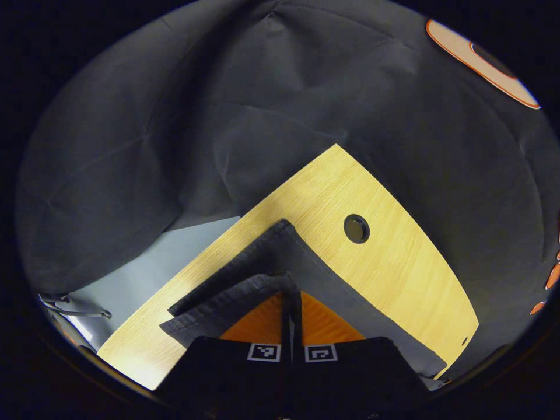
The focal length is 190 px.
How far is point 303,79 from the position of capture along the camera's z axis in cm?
35.6

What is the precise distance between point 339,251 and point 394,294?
166 mm

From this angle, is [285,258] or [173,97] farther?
[173,97]

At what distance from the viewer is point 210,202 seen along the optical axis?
33.24 inches

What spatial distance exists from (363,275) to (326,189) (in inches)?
7.18

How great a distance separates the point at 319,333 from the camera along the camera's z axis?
8.1 centimetres

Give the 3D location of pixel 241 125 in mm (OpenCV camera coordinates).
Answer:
(-128, -305, 534)

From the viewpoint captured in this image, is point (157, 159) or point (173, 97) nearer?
point (173, 97)

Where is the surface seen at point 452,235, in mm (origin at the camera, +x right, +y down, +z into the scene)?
(459, 75, 334)

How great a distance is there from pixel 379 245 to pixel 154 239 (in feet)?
3.285

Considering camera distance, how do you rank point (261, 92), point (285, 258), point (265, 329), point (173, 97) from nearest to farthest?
point (265, 329) → point (285, 258) → point (173, 97) → point (261, 92)

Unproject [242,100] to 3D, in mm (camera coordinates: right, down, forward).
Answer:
(-118, -369, 457)

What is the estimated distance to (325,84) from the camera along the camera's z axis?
34.2cm

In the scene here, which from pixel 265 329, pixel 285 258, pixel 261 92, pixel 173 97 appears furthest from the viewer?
pixel 261 92

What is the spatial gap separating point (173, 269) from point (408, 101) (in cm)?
120.0

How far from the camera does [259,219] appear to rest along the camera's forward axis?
0.261 metres

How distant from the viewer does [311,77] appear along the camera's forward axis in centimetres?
34.0

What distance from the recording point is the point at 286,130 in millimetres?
510

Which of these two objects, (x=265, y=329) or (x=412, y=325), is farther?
(x=412, y=325)

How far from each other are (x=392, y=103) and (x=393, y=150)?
0.132 meters

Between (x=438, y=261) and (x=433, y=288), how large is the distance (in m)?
0.094

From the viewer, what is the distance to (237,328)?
86 millimetres

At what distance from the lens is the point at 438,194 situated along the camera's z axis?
325 millimetres
